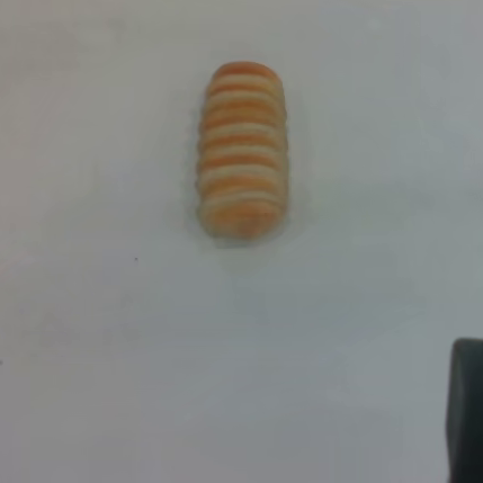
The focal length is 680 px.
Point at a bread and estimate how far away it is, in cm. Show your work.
Position in the image: (242, 168)
Opposite edges: (199, 150), (286, 150)
Span in the image = 286 - 199 = 87 px
True span ≈ 6.1 cm
Distance from the camera = focal length × true span / span in the image = 680 × 6.1 / 87 = 47.7 cm
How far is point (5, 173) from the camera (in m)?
0.496
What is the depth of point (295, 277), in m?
0.463
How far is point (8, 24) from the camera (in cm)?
57.0
